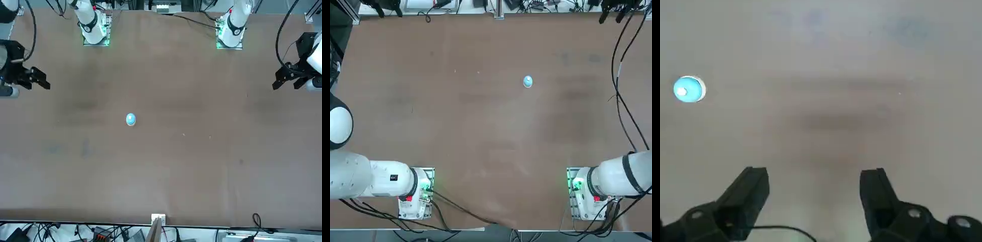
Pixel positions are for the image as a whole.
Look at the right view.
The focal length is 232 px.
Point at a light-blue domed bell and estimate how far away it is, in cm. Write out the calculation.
Pixel: (693, 91)
Edges: (689, 75), (689, 102)
Apparent size = 102 − 75 = 27 px
Real size ≈ 6.0 cm
Depth = focal length × real size ÷ apparent size = 232 × 6.0 ÷ 27 = 51.6 cm
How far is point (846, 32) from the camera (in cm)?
51.0
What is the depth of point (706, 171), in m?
0.603
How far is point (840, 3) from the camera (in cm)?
49.5
